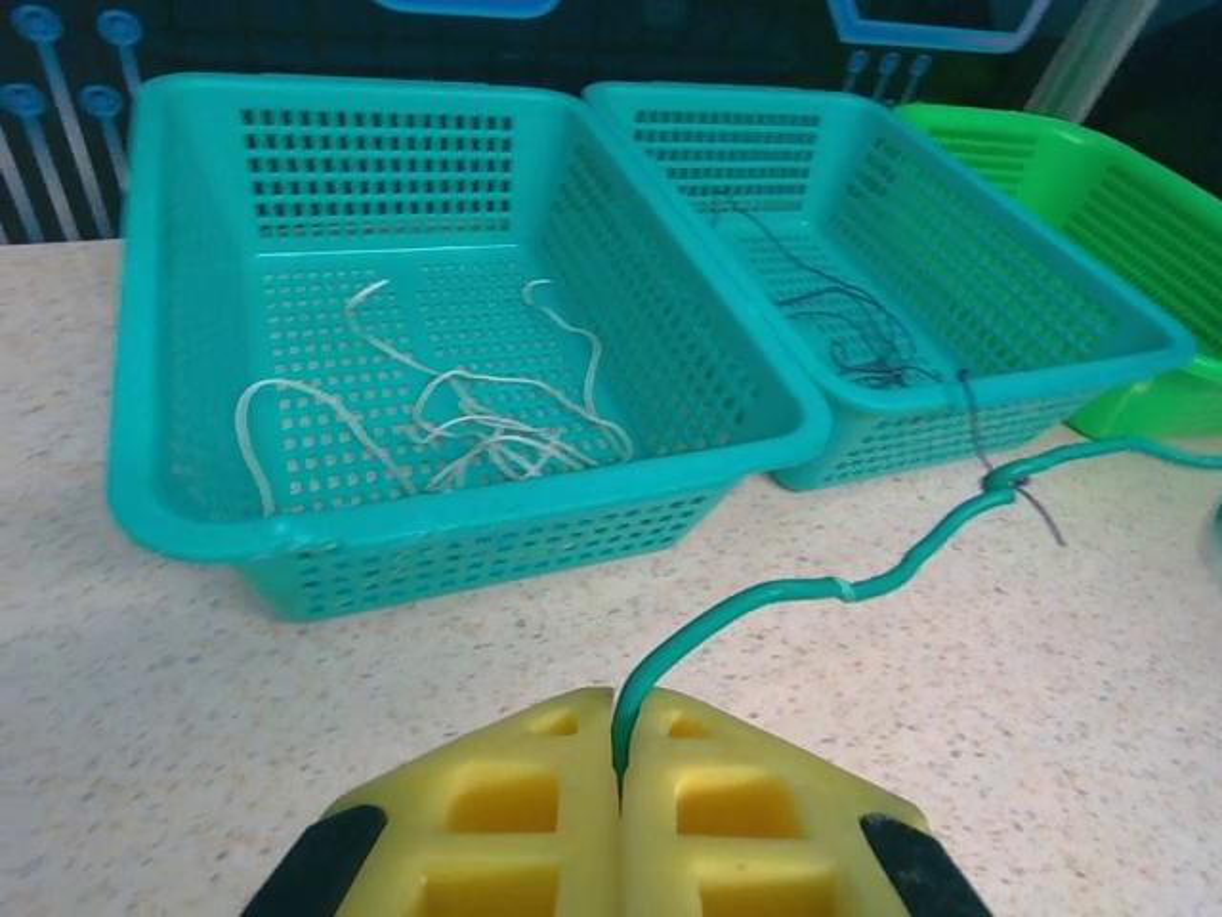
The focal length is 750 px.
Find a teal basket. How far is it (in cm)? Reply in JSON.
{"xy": [287, 191], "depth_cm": 46.4}
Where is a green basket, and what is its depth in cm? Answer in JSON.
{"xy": [1127, 209], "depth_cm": 67.4}
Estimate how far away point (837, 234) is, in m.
0.630
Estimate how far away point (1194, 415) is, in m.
0.484
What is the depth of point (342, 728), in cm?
28.7
